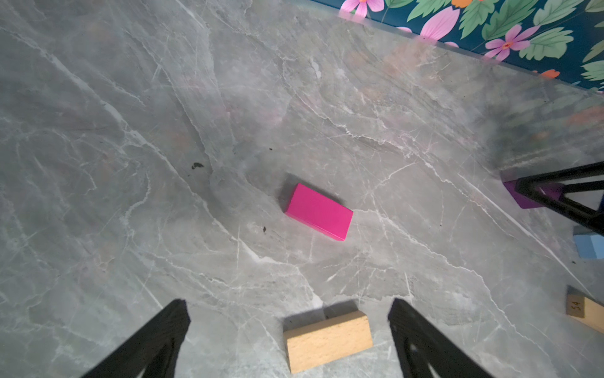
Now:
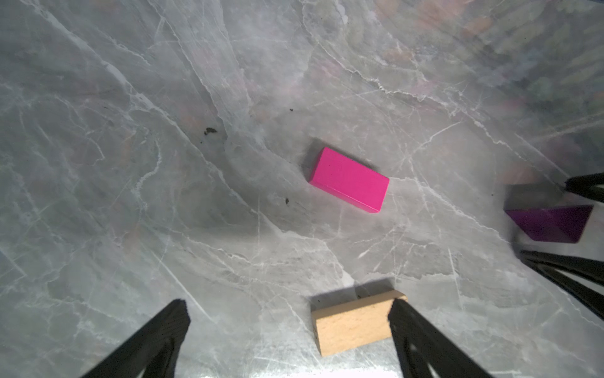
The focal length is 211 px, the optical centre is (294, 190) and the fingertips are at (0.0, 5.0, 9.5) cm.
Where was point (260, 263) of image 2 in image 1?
[237, 287]
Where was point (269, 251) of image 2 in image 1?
[247, 275]
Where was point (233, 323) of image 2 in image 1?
[210, 344]
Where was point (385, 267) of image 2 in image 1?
[350, 290]
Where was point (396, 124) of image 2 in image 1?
[360, 163]
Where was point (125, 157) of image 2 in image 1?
[116, 188]
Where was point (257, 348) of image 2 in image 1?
[232, 368]
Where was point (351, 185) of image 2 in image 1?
[321, 216]
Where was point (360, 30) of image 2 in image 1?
[331, 84]
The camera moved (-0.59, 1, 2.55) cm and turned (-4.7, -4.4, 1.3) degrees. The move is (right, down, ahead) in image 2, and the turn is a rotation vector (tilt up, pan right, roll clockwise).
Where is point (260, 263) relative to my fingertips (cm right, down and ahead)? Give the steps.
Same point in image 1: (237, 287)
Lens distortion: small
Without the rotation = (237, 287) rotated by (4.7, 4.4, -1.3) degrees = (258, 266)
Parallax in y = 266 - 263 = 3 px, too small to triangulate
Depth by eye ≈ 16.5 cm
Right of the camera ≈ -2.7 cm
Down from the camera ≈ 5.4 cm
Offset = (right, down, depth) - fingertips = (-2.7, 5.4, 16.5) - (0.0, 5.0, 9.5) = (-2.7, 0.4, 7.0) cm
If I closed now, would that point be between the fingertips? no
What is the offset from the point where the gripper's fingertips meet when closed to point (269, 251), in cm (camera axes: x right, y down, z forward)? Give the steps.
Same point in image 1: (247, 275)
Lens distortion: small
Without the rotation = (247, 275) rotated by (4.7, 4.4, -1.3) degrees = (267, 255)
Parallax in y = 255 - 251 = 4 px, too small to triangulate
Depth by eye ≈ 16.8 cm
Right of the camera ≈ -2.0 cm
Down from the camera ≈ 4.5 cm
Offset = (right, down, depth) - fingertips = (-2.0, 4.5, 16.8) - (0.0, 5.0, 9.5) = (-2.0, -0.5, 7.3) cm
If I closed now, would that point be between the fingertips? no
